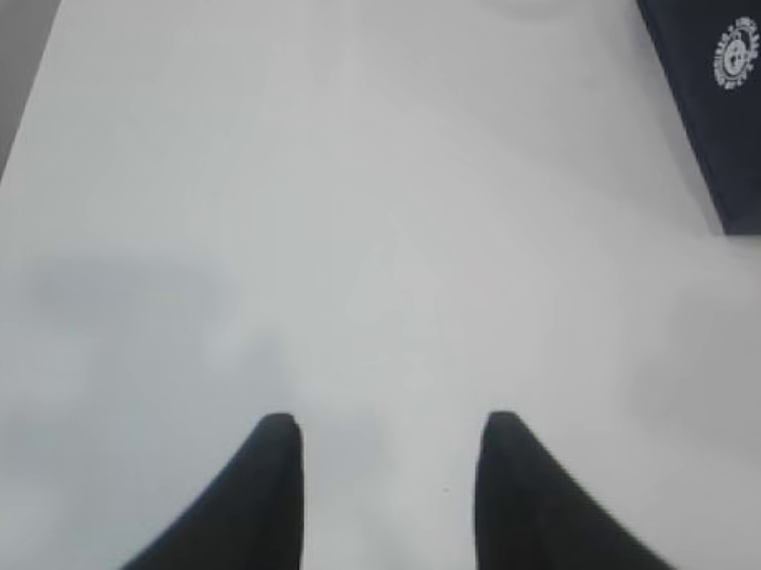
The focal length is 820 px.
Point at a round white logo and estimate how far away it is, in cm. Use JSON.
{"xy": [740, 45], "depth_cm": 40.5}
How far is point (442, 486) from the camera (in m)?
0.359
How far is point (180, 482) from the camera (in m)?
0.371
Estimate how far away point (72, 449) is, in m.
0.385
